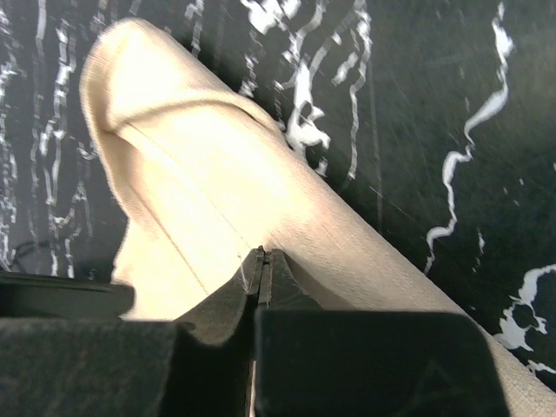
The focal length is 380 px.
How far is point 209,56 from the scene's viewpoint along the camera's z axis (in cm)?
17.6

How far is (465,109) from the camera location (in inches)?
4.35

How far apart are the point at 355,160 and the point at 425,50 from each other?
41 mm

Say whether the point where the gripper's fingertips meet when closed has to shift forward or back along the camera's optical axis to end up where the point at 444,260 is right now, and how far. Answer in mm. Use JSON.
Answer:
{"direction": "back", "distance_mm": 29}

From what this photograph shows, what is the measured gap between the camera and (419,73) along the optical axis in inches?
4.62

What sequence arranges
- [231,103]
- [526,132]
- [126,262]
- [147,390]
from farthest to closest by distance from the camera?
[126,262]
[231,103]
[526,132]
[147,390]

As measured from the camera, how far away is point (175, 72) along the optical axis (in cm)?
16.4

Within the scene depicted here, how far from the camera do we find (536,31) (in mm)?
97

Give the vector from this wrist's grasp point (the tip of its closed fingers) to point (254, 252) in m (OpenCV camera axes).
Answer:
(-0.003, -0.003, -0.013)

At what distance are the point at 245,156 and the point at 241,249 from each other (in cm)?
4.2

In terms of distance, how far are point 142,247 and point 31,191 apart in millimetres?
207

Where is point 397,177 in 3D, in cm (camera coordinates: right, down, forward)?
(4.0, -1.0, 12.7)

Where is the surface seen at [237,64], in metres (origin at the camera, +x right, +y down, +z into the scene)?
(-0.018, -0.063, 0.165)

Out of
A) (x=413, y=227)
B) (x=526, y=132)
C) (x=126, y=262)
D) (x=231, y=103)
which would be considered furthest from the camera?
(x=126, y=262)

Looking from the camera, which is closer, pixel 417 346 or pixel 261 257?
pixel 417 346

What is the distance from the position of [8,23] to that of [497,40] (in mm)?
389

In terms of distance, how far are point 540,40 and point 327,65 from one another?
6.6cm

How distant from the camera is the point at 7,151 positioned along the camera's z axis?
38.2cm

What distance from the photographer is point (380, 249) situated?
12.5 centimetres

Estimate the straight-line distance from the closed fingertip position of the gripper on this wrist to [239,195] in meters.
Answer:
0.03

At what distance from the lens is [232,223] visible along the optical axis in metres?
0.16

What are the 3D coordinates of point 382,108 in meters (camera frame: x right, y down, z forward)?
(0.035, -0.034, 0.127)

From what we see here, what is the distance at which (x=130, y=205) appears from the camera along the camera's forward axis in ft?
0.66

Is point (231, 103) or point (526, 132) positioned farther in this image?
point (231, 103)

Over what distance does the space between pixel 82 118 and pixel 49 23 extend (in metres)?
0.08

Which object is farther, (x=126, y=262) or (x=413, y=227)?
(x=126, y=262)

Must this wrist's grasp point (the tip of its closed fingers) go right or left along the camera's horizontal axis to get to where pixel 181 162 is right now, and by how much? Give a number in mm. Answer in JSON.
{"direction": "left", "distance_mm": 39}
